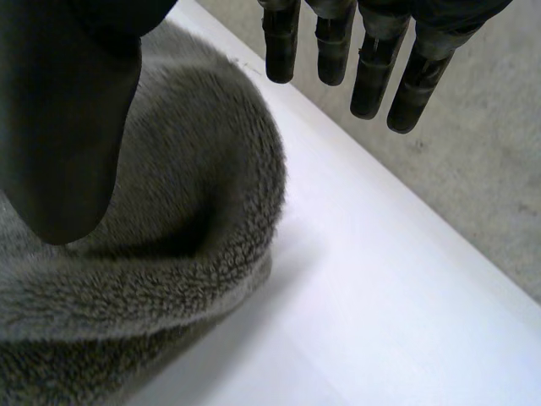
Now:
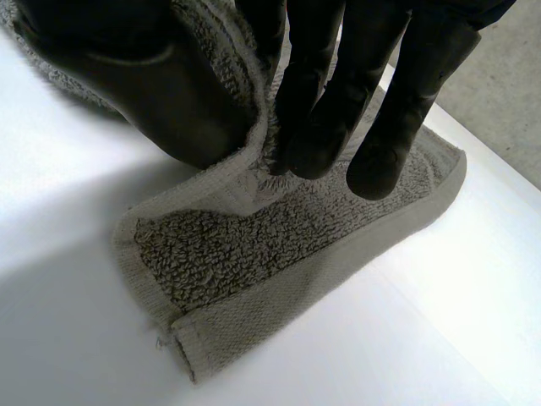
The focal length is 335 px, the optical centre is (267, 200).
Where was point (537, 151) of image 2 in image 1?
[500, 239]
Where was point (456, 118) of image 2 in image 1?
[428, 204]
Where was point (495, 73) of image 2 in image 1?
[461, 167]
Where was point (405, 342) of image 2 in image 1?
out of view
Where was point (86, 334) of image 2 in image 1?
out of view
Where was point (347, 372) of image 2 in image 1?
out of view
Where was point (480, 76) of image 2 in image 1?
[448, 168]
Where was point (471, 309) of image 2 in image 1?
out of view
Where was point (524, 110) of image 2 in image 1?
[487, 201]
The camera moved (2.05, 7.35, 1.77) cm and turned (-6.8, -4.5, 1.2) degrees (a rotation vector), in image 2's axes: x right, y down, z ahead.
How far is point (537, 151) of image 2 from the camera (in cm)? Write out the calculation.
Same point in image 1: (500, 239)
Lens distortion: small
With the camera's turn undone = (500, 239) rotated by (6.8, 4.5, -1.2) degrees = (540, 195)
Parallax in y = 195 - 151 = 44 px
Pixels from centre = 195 - 200 = -5 px
Depth = (focal length * move down - pixels from centre * move ahead) / parallax = (335 * 7.35 - (-5) * 1.77) / 44 = (2462.25 - (-8.85)) / 44 = 2471.1 / 44 = 56.2 cm
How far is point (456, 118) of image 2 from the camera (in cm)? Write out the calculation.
Same point in image 1: (428, 204)
Lens distortion: small
With the camera's turn undone = (428, 204) rotated by (6.8, 4.5, -1.2) degrees = (463, 160)
Parallax in y = 160 - 118 = 42 px
Pixels from centre = 160 - 200 = -40 px
Depth = (focal length * move down - pixels from centre * move ahead) / parallax = (335 * 7.35 - (-40) * 1.77) / 42 = (2462.25 - (-70.8)) / 42 = 2533.05 / 42 = 60.3 cm
